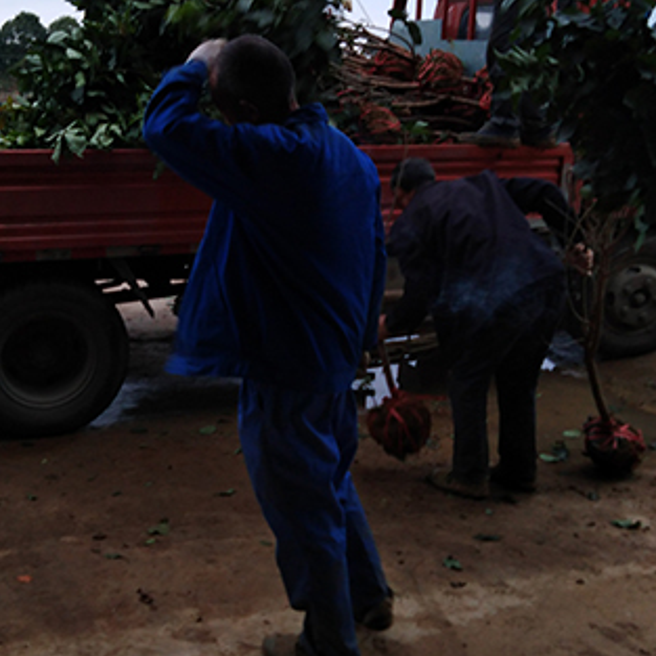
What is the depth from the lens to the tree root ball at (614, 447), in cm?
451.6
